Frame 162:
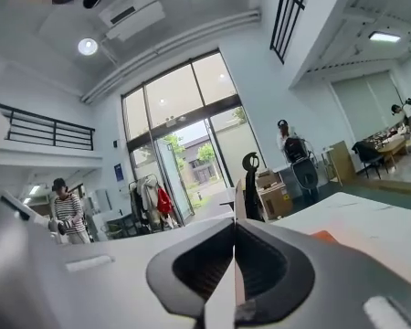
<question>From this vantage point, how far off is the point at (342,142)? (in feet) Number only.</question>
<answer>6.6</answer>
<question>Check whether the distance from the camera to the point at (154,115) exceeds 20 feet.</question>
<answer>No</answer>
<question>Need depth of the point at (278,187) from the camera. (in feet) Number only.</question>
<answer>6.5</answer>
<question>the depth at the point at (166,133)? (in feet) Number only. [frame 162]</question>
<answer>11.4</answer>
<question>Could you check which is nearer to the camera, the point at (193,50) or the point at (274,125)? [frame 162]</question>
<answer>point at (274,125)</answer>
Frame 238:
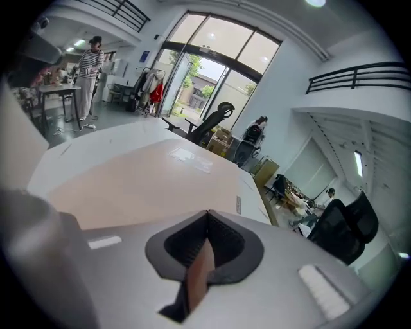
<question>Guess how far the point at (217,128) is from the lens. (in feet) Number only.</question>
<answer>9.2</answer>
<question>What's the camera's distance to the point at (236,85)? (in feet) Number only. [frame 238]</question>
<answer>7.3</answer>
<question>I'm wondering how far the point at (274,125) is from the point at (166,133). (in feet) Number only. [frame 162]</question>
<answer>8.6</answer>
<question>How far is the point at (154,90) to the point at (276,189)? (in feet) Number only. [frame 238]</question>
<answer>14.6</answer>
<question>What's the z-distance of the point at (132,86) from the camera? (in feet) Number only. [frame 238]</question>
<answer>7.1</answer>
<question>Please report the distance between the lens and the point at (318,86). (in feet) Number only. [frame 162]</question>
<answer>7.0</answer>
